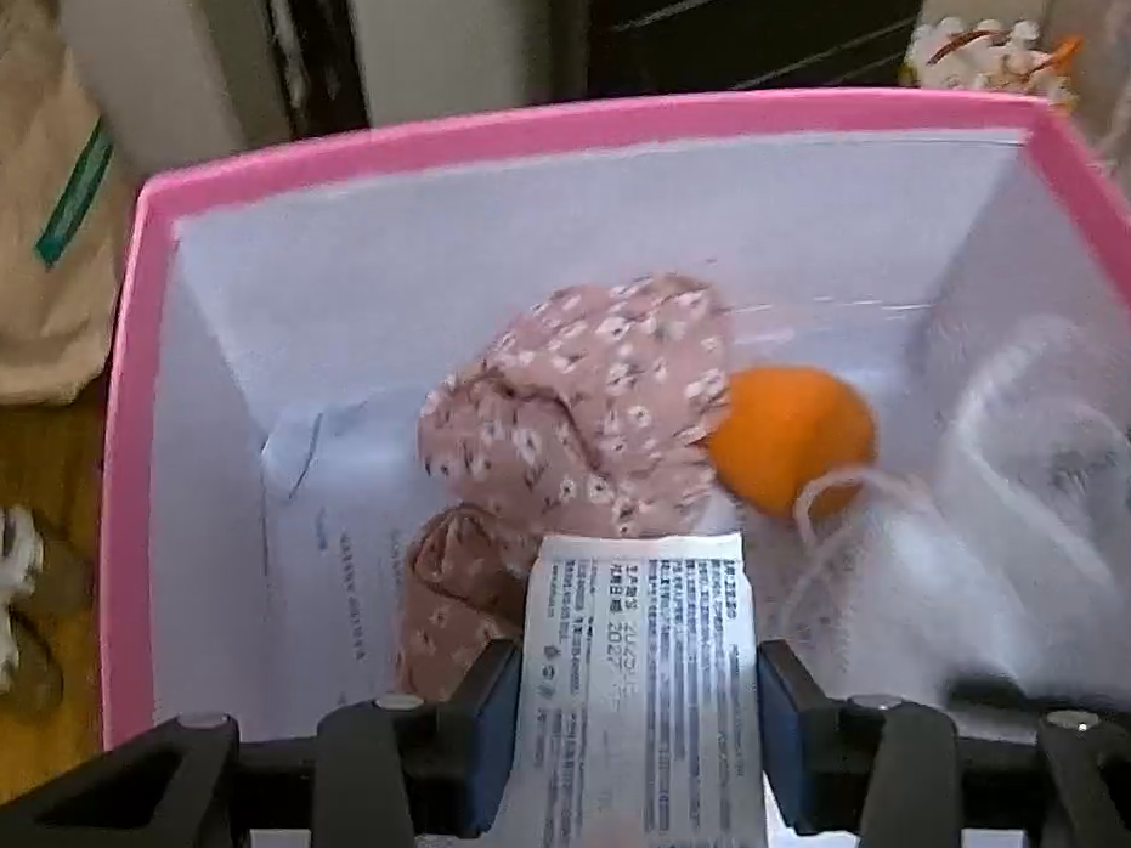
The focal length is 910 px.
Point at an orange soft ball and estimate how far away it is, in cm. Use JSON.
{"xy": [790, 436], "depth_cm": 23.4}
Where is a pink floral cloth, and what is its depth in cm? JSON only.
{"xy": [583, 419], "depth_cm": 17.4}
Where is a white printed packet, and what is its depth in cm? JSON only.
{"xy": [645, 710], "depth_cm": 14.5}
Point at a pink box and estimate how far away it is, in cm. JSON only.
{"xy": [497, 140], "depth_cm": 17.4}
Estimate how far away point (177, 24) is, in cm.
88.2
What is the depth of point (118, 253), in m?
0.84
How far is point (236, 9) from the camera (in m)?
0.97
